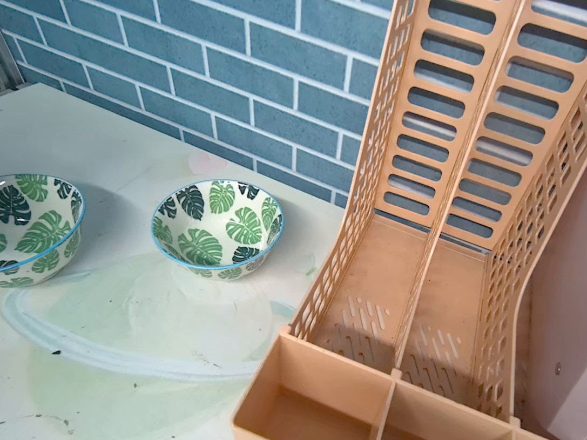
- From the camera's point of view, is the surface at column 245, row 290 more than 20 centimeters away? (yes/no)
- Yes
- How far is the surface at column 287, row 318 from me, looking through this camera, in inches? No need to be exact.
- 15 inches
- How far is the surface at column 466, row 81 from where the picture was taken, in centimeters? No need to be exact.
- 36 centimeters
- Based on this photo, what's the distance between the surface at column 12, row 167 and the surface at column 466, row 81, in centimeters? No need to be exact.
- 54 centimeters
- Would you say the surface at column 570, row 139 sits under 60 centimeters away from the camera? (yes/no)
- Yes
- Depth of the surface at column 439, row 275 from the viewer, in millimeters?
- 421 millimeters
